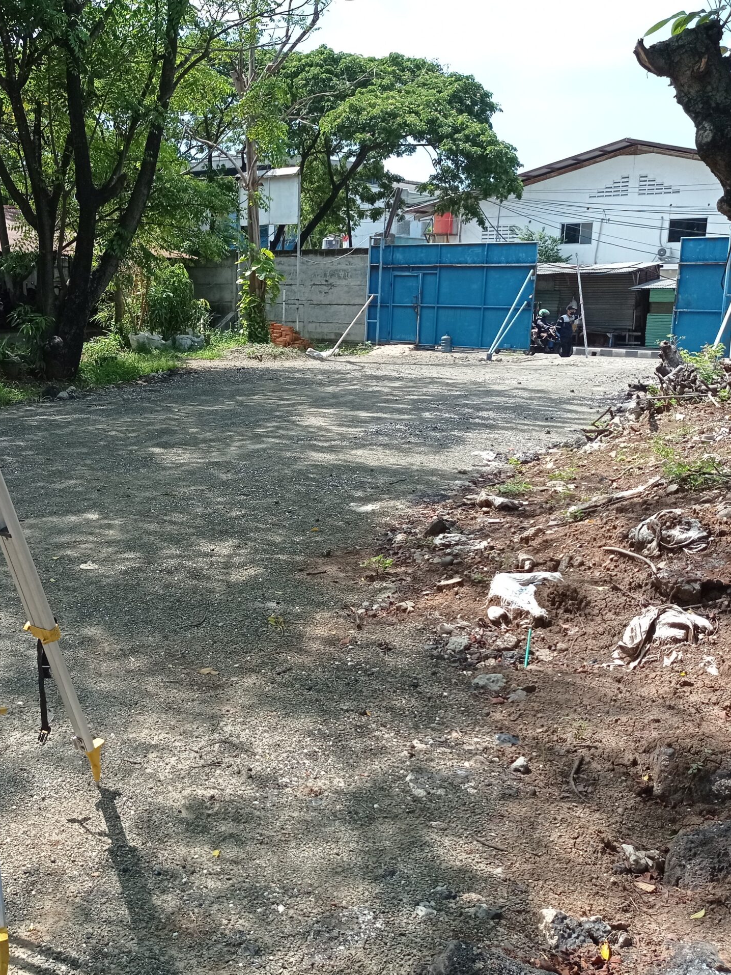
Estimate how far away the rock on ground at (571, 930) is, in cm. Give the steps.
Edges: (539, 916), (612, 931)
Physical size ≈ 19.9 cm
Size in the image = √((612 - 539)² + (931 - 916)²) = 75 px
Focal length ≈ 940 px
Distance from the camera = focal length × physical size / size in the image = 940 × 19.9 / 75 = 249.4 cm
